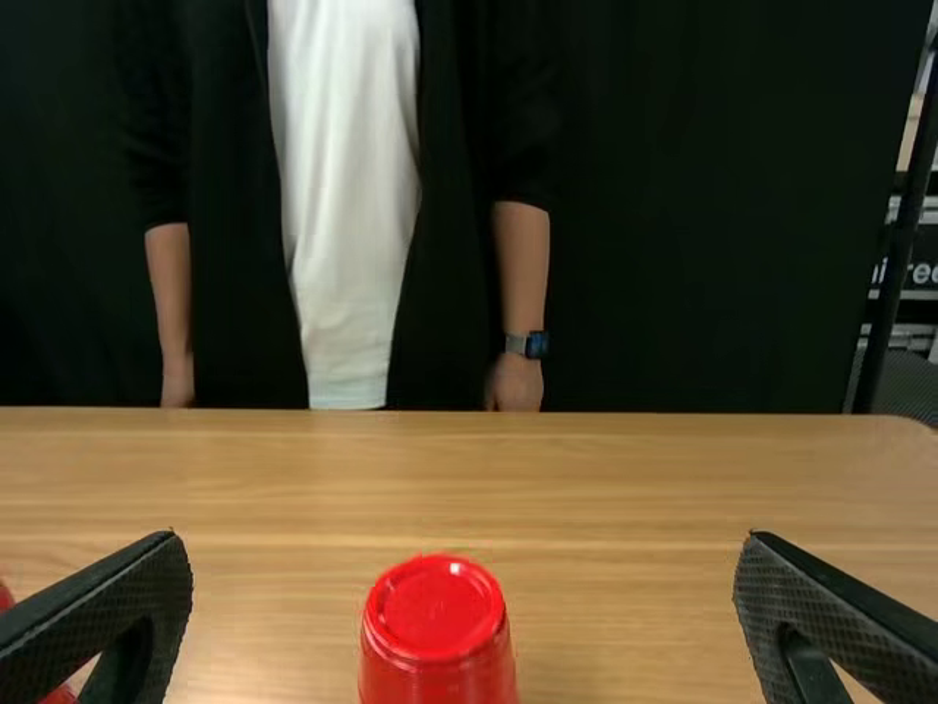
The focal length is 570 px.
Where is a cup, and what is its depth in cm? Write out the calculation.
Location: (434, 622)
Endpoints: (362, 629), (509, 629)
Apparent span = 509 - 362 = 147 px
Actual span ~ 6.3 cm
Depth = focal length * actual span / apparent span = 570 * 6.3 / 147 = 24.4 cm
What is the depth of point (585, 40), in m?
0.746
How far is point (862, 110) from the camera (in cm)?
77.9
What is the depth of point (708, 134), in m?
0.786
